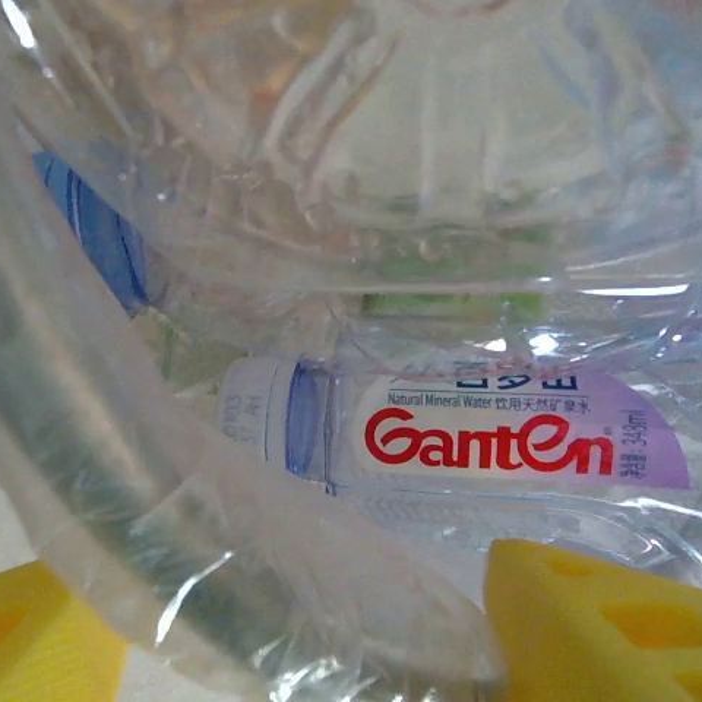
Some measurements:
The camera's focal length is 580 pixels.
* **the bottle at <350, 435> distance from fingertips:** 5.4 centimeters
